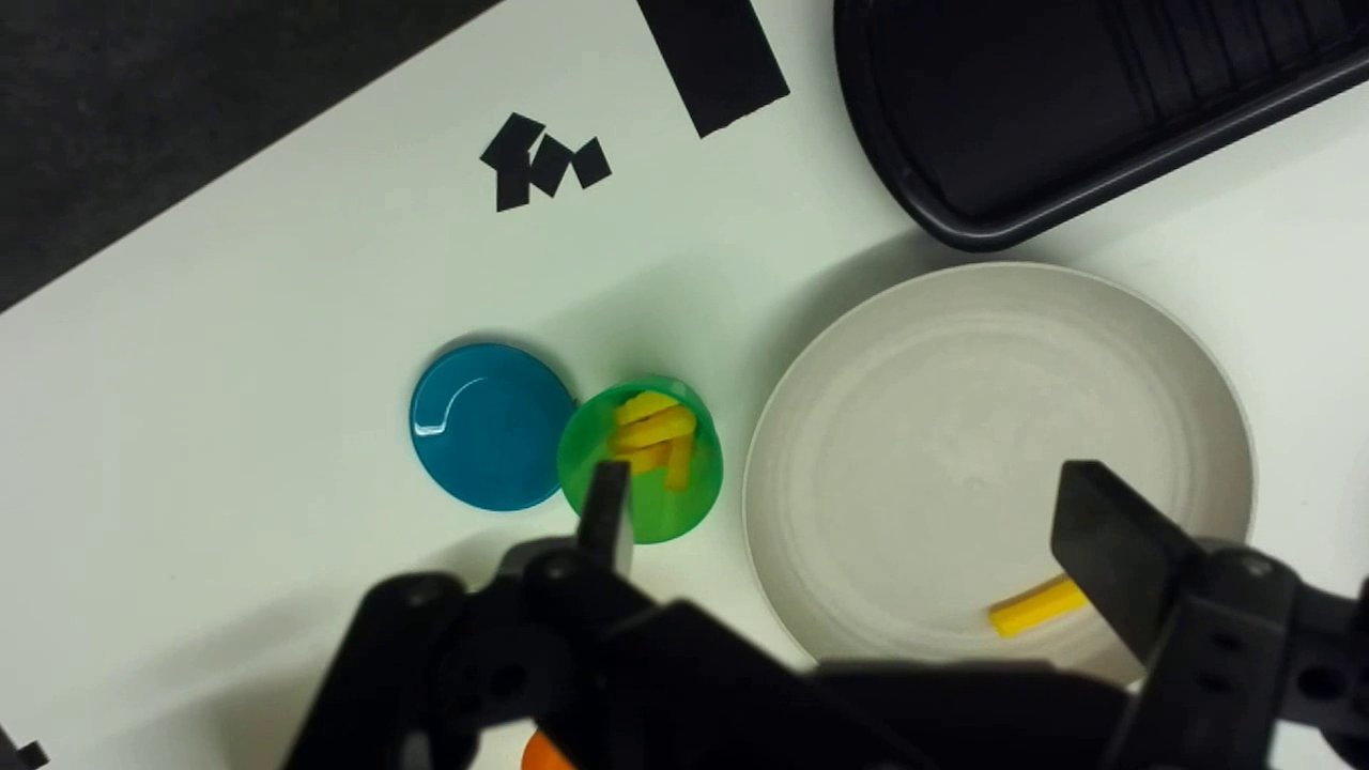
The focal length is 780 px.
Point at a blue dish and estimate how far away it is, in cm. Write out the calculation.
Position in the image: (492, 429)
Opposite edges: (472, 506), (506, 345)
Apparent size = sqrt((506 - 472)**2 + (506 - 345)**2) = 165 px
Physical size ~ 9.8 cm
Distance from the camera = focal length * physical size / apparent size = 780 * 9.8 / 165 = 46.3 cm
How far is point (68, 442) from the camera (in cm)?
47.5
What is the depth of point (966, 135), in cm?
37.9
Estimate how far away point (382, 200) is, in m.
0.42
